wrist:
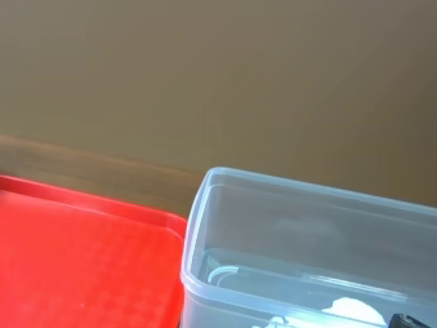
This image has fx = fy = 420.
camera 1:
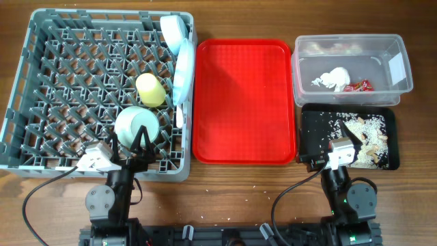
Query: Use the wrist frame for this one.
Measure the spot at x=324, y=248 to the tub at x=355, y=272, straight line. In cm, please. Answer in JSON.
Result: {"answer_cm": 4}
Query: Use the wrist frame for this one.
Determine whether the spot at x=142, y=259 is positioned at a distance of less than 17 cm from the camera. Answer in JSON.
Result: {"answer": false}
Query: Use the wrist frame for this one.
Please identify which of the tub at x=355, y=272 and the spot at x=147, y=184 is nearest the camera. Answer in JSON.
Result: {"answer": "tub at x=355, y=272"}
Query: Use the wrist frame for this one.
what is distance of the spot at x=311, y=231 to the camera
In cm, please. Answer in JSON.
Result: {"answer_cm": 41}
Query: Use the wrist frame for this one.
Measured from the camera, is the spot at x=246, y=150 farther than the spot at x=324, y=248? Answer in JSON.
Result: {"answer": true}
